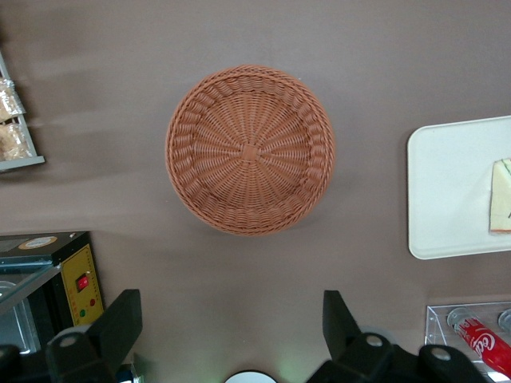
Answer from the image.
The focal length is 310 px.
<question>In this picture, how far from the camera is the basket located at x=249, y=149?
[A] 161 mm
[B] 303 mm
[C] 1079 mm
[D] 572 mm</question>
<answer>D</answer>
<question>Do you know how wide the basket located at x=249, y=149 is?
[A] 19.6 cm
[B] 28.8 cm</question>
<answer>B</answer>
